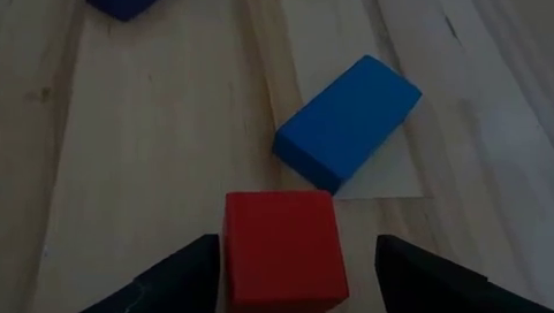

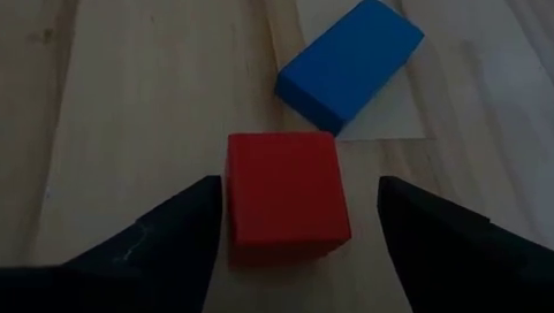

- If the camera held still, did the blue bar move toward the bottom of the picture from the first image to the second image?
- no
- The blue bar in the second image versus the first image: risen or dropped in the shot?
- risen
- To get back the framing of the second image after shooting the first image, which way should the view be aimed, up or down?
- down
